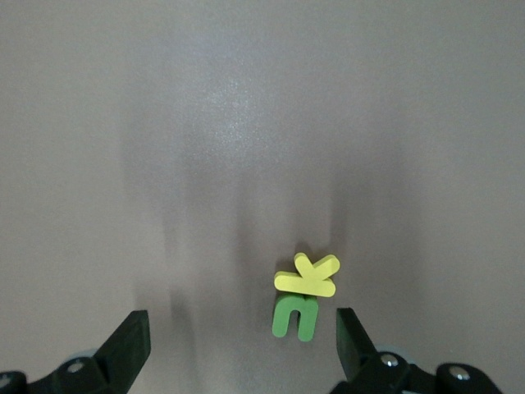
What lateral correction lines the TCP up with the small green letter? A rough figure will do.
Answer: Right: 25mm
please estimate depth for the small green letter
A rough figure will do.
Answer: 173mm
